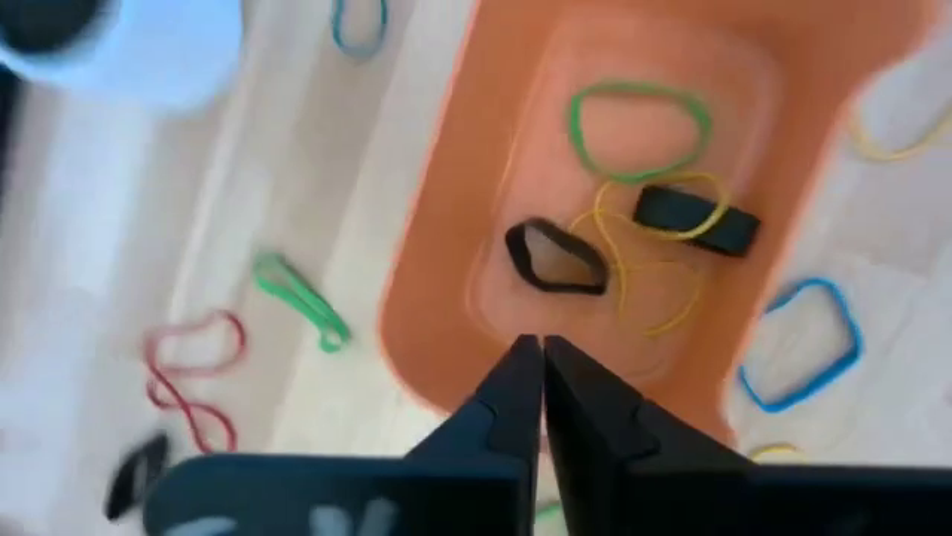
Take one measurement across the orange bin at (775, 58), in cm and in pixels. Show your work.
Real size ≈ 14.2 cm
Opposite edges: (439, 126), (792, 238)
Size in pixels = sqrt((792 - 439)^2 + (238 - 126)^2) = 370 px
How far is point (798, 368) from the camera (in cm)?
23.3
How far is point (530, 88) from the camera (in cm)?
24.2
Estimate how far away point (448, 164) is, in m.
0.20
